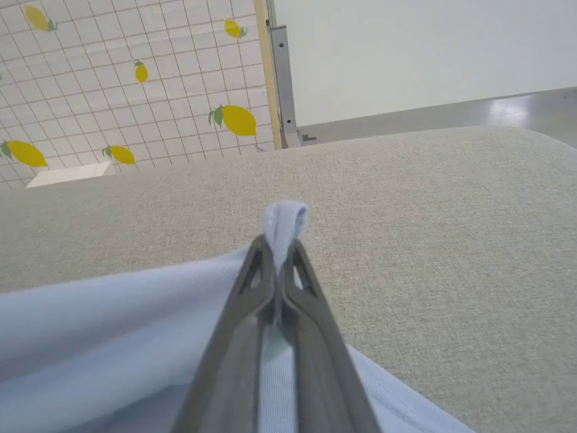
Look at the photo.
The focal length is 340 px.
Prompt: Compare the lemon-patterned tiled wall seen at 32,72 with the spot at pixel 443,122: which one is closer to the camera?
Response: the lemon-patterned tiled wall seen at 32,72

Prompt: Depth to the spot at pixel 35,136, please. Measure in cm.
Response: 83.3 centimeters

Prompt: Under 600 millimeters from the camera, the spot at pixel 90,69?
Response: no

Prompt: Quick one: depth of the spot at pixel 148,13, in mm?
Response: 691 millimeters

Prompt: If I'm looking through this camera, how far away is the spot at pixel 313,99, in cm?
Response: 100.9 centimeters

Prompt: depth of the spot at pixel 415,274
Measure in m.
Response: 0.224 meters

